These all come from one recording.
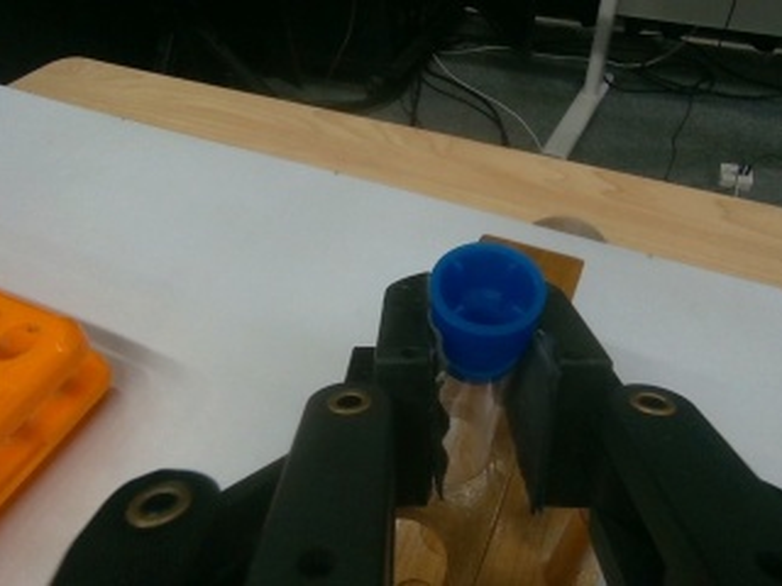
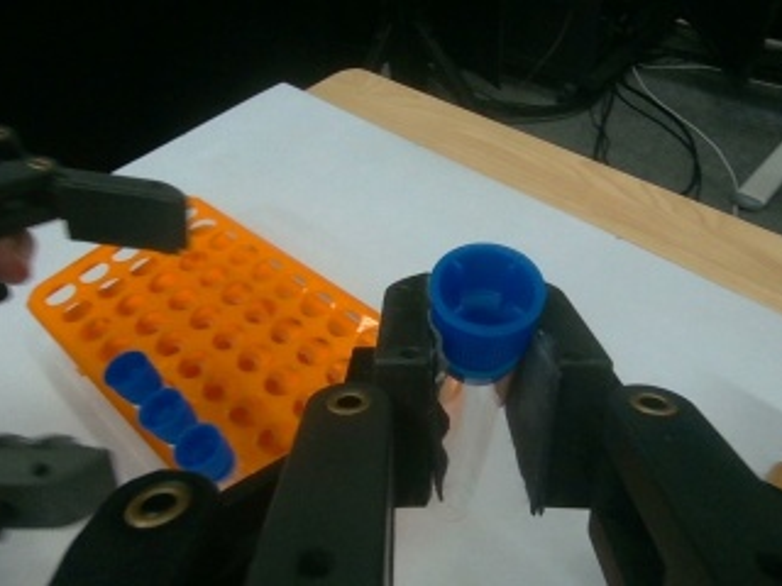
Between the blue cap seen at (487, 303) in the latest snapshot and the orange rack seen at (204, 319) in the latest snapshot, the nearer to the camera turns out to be the blue cap.
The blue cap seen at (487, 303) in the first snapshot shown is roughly 1.8 centimetres across.
